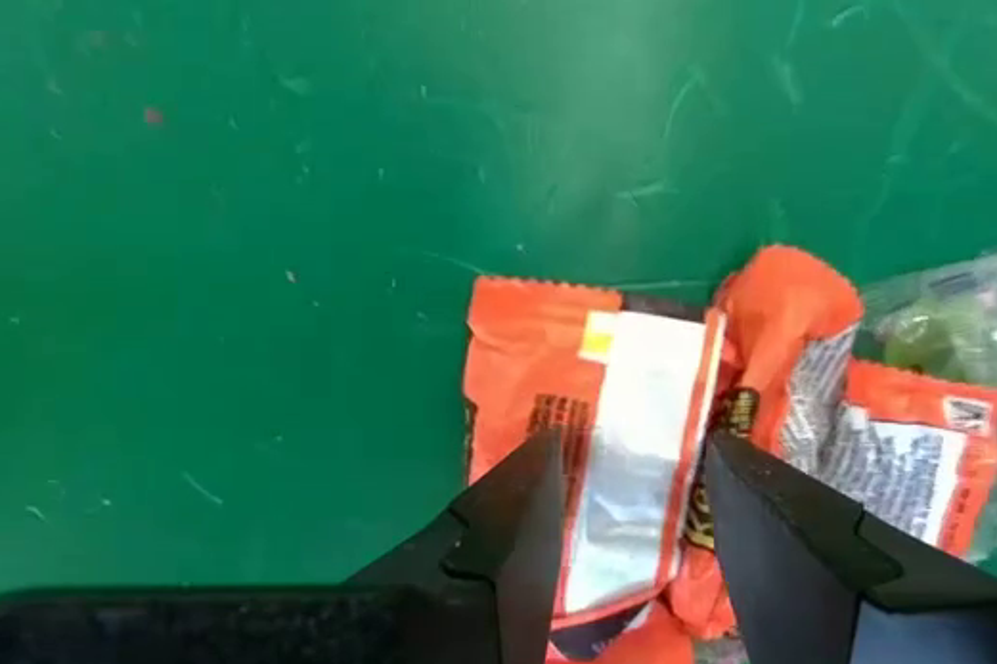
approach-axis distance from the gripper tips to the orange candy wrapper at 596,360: 0.7 centimetres
